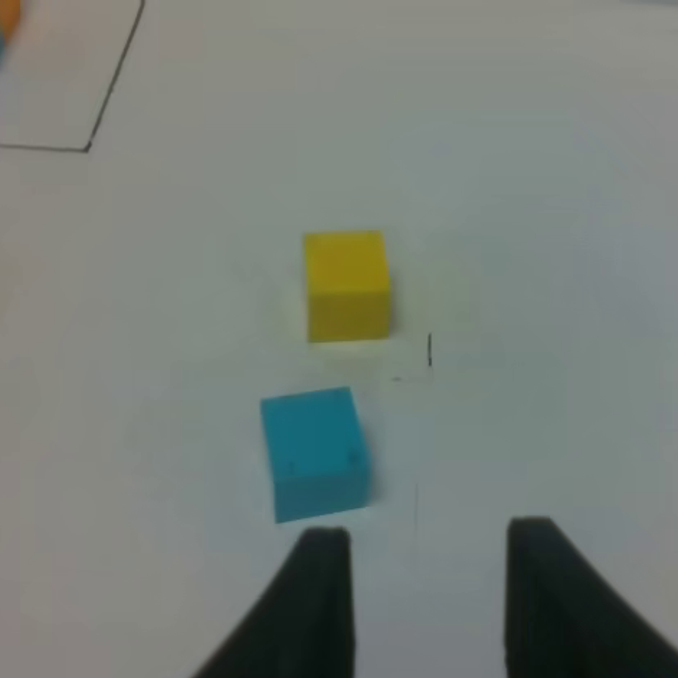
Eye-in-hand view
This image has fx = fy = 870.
With respect to the gripper tips, the lateral displacement of the blue cube seen at 314,452 is 1.1 inches to the left.
To be level with the blue cube seen at 314,452, the gripper must still advance 8.7 inches.
